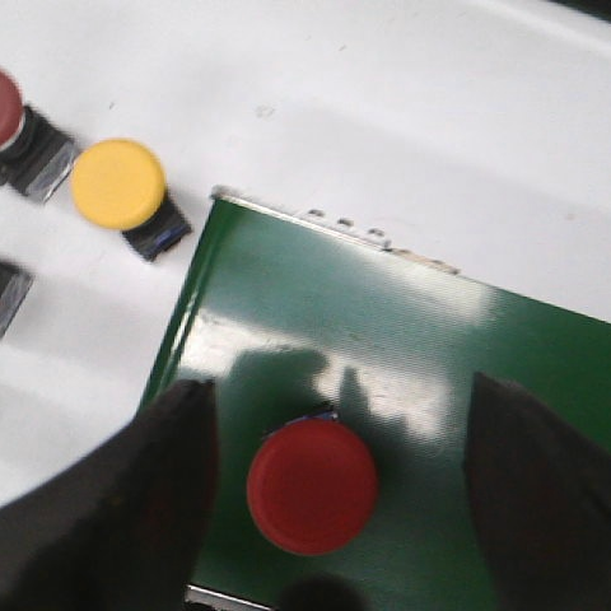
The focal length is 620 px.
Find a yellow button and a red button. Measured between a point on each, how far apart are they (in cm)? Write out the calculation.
Yellow button: pixel (119, 178), depth: about 25.7 cm
Red button: pixel (313, 476), depth: about 20.4 cm
Gap in the image plane: about 13.4 cm
Depth gap = 25.7 - 20.4 = 5.3 cm
Straight-line distance = sqrt(gap in the image plane^2 + depth gap^2) = sqrt(13.4^2 + 5.3^2) = 14.4 cm
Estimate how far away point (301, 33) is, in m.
0.349
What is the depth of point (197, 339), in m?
0.259
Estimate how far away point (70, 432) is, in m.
0.315
